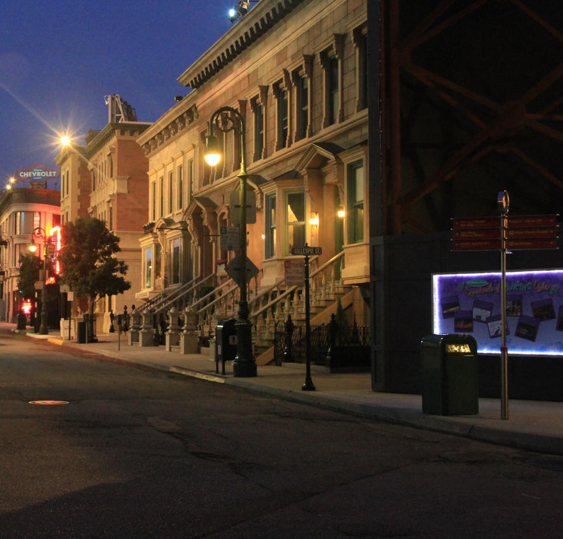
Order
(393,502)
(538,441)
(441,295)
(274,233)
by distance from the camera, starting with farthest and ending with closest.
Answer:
(274,233), (441,295), (538,441), (393,502)

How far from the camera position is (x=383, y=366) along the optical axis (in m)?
16.0

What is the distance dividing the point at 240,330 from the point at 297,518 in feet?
45.1

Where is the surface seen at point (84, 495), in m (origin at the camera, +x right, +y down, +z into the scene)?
(-1.67, 1.91, 7.25)

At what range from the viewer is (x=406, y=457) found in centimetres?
968

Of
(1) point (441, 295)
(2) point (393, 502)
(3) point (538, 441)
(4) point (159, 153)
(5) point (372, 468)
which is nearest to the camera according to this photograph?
(2) point (393, 502)

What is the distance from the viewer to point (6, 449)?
31.1ft

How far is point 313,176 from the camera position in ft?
86.8

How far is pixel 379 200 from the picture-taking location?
54.0 feet

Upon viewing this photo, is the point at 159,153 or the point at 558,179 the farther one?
the point at 159,153

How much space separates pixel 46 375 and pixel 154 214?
1028 inches

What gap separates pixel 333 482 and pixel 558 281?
7.95 meters

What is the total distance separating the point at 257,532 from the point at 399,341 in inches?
399

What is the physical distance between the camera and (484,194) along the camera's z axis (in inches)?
717

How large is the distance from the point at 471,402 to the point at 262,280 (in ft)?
55.6

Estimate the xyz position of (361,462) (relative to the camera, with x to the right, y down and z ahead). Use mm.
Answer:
(867, 2082, 9231)

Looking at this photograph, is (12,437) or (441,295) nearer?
(12,437)

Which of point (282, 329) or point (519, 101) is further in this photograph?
point (282, 329)

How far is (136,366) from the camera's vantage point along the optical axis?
25010mm

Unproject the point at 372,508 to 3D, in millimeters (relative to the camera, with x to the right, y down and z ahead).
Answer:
(738, 1942, 6969)

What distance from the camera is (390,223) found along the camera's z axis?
16595mm

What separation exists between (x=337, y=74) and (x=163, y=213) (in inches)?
774

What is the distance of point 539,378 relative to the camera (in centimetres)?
1470
